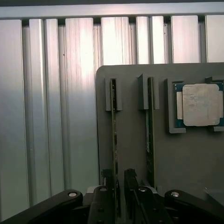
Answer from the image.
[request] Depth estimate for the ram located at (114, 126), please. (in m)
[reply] roughly 0.187 m
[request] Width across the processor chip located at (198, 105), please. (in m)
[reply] roughly 0.043 m
